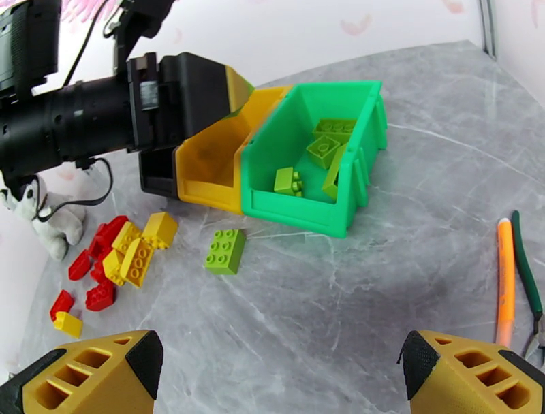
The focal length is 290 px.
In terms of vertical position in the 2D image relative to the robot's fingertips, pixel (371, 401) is further down.
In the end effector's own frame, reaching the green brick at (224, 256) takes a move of 2.4 inches left, 3.7 inches down and 7.2 inches forward.
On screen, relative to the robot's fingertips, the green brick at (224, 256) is higher.
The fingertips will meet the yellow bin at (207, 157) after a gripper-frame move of 4.1 inches left, 1.3 inches down and 13.1 inches forward.
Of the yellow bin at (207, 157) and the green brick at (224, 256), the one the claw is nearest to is the green brick.
